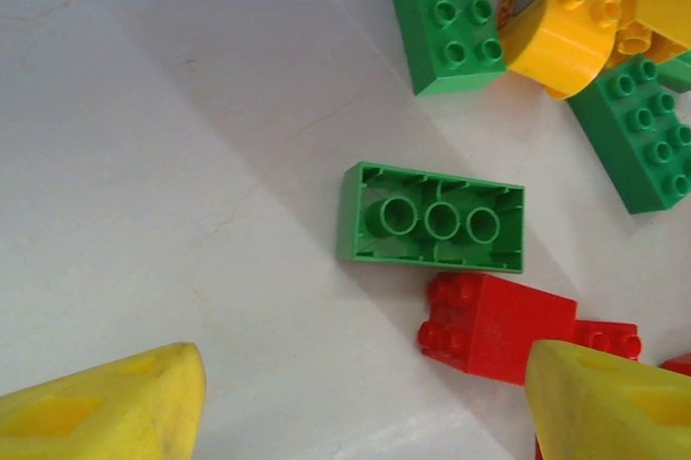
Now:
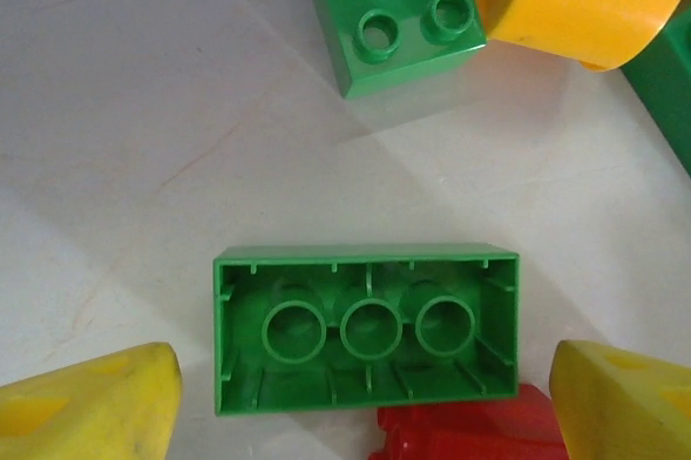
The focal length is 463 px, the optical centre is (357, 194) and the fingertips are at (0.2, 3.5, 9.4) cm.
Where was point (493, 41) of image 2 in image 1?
[509, 71]
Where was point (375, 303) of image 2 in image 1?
[444, 204]
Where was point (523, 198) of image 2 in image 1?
[516, 173]
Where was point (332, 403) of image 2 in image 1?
[419, 260]
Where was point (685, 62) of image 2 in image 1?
[606, 100]
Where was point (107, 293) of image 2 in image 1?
[258, 194]
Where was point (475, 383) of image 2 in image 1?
[499, 262]
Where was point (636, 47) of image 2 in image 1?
[582, 85]
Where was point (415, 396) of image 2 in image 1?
[466, 263]
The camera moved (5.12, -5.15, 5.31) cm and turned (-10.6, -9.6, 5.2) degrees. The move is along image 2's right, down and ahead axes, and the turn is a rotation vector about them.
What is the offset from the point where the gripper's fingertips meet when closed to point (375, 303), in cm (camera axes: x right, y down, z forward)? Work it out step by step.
Same point in image 1: (444, 204)
Lens distortion: small
Corrected for the turn = (444, 204) rotated by (10.6, 9.6, -5.2) degrees = (526, 104)
Shift in y = 104 - 303 = -199 px
Pixels from centre = 104 - 194 = -90 px
Depth = (focal length * move down - pixels from centre * move ahead) / shift = (463 * (-5.15) - (-90) * 5.31) / (-199) = (-2384.45 - (-477.9)) / (-199) = -1906.55 / (-199) = 9.6 cm
Right of the camera = (x - centre x) * depth / focal length = (375 - 357) * 9.6 / 463 = 0.4 cm
Down from the camera = (y - centre y) * depth / focal length = (303 - 194) * 9.6 / 463 = 2.3 cm
From the fingertips = (right, down, depth) - fingertips = (0.4, 2.3, 9.6) - (0.2, 3.5, 9.4) = (0.2, -1.2, 0.2) cm
Between the fingers? maybe
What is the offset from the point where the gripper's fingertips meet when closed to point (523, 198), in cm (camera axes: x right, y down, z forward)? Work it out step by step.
Same point in image 1: (516, 173)
Lens distortion: small
Corrected for the turn = (516, 173) rotated by (10.6, 9.6, -5.2) degrees = (609, 60)
Shift in y = 60 - 198 = -138 px
Pixels from centre = 60 - 194 = -134 px
Depth = (focal length * move down - pixels from centre * move ahead) / shift = (463 * (-5.15) - (-134) * 5.31) / (-138) = (-2384.45 - (-711.54)) / (-138) = -1672.91 / (-138) = 12.1 cm
Right of the camera = (x - centre x) * depth / focal length = (523 - 357) * 12.1 / 463 = 4.3 cm
Down from the camera = (y - centre y) * depth / focal length = (198 - 194) * 12.1 / 463 = 0.1 cm
From the fingertips = (right, down, depth) - fingertips = (4.3, 0.1, 12.1) - (0.2, 3.5, 9.4) = (4.1, -3.4, 2.7) cm
Between the fingers? no
